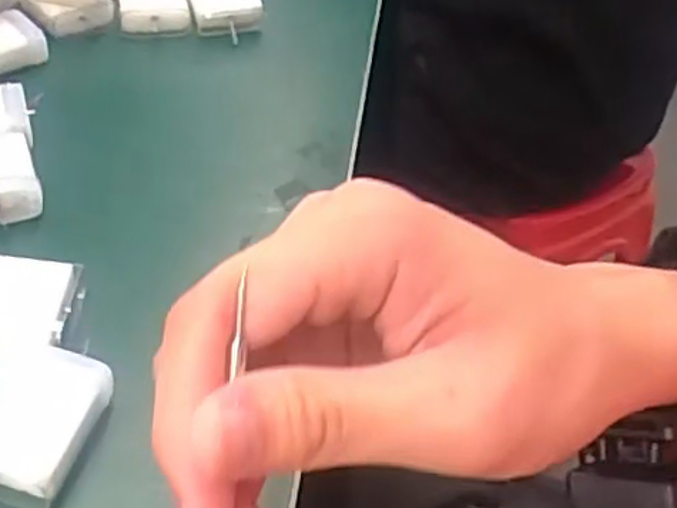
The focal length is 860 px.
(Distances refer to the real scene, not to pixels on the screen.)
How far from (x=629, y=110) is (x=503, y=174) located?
12.9 centimetres

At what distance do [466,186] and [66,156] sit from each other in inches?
19.81

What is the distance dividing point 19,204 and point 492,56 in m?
0.554

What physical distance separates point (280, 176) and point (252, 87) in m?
0.088

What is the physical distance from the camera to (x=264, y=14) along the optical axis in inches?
20.36

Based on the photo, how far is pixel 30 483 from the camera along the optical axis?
26.5 centimetres

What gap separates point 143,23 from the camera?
0.499 m

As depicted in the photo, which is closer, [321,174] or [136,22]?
[321,174]

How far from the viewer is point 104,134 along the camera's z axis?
428 mm

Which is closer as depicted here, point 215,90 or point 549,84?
point 215,90

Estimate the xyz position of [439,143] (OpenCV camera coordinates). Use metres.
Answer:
(0.094, -0.104, 0.815)

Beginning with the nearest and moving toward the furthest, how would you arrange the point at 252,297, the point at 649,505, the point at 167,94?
the point at 252,297 < the point at 649,505 < the point at 167,94

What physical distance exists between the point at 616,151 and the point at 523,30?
162 mm

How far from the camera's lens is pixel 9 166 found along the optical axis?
1.216ft

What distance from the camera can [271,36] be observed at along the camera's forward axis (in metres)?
0.519

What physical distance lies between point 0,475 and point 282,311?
13.8cm

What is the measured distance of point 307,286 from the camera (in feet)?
0.616

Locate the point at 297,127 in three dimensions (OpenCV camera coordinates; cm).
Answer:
(-2.2, -6.6, 44.7)

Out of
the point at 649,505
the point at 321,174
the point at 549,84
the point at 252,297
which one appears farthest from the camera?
the point at 549,84

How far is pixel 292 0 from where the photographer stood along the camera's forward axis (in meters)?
0.557

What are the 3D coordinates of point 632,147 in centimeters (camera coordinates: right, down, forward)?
(28.9, -10.6, 88.3)

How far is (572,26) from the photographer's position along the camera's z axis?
2.633 feet

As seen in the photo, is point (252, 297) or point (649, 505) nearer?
point (252, 297)
